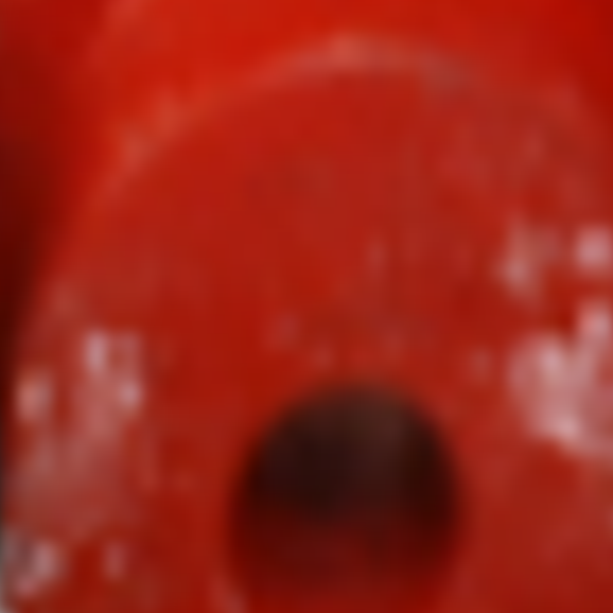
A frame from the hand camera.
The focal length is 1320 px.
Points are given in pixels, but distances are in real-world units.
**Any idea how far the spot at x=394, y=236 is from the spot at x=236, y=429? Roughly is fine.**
0.02 m

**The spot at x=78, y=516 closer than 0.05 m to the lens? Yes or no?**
no

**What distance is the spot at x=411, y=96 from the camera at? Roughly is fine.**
0.09 m

